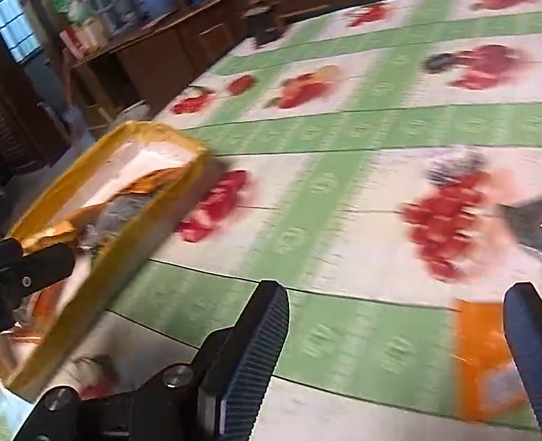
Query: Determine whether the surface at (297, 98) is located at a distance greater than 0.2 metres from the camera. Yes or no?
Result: Yes.
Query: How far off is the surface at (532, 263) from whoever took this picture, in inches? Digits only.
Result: 8.0
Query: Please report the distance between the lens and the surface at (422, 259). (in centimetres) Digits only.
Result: 24.2
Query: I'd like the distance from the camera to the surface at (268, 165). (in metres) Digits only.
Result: 0.395
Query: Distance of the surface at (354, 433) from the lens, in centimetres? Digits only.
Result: 19.2
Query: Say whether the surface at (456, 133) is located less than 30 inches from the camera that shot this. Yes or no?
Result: Yes.
